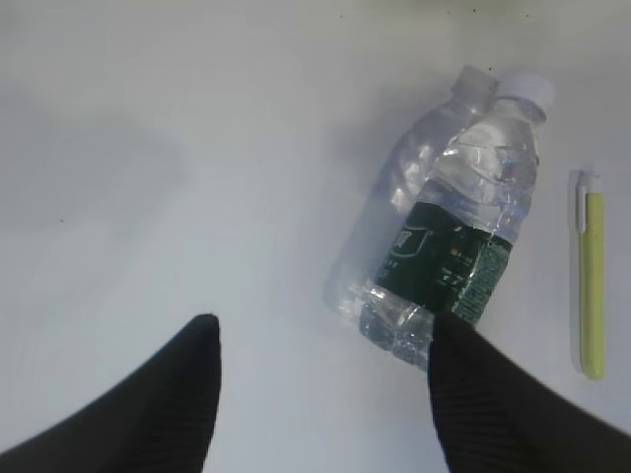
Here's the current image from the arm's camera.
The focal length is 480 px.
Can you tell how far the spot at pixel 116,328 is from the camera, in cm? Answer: about 29.8 cm
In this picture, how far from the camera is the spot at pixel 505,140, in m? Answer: about 0.268 m
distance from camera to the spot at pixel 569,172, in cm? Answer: about 31.9 cm
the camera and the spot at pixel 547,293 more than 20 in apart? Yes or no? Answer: no
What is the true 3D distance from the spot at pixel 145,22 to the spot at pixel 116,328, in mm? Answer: about 192 mm
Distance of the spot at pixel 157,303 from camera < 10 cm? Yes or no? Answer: no
